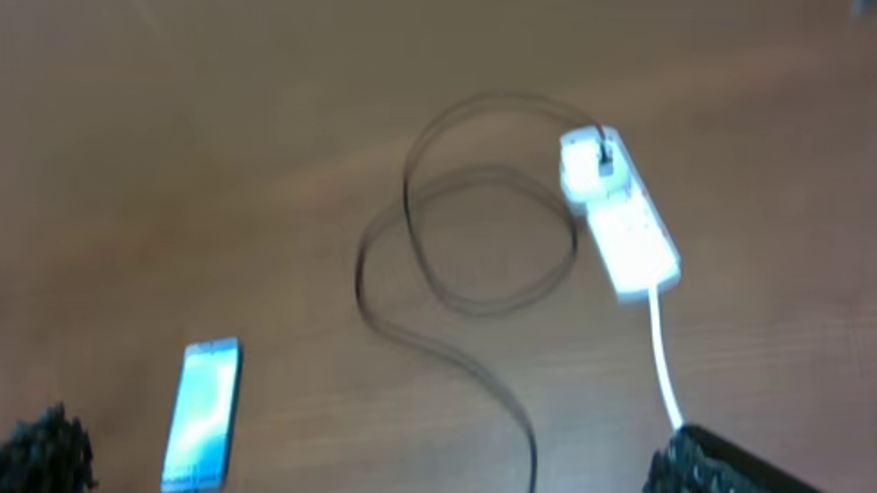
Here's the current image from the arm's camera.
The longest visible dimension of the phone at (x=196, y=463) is 17.4cm.
